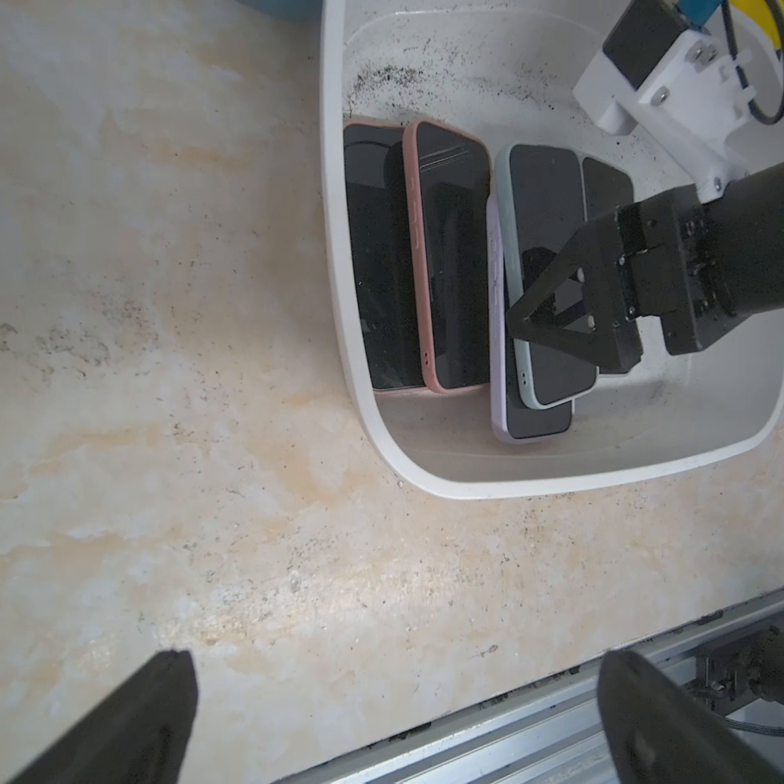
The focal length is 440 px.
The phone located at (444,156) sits 25 cm from the gripper's fingertips.
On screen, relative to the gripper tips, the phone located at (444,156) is higher.
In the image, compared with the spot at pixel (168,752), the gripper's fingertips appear higher.
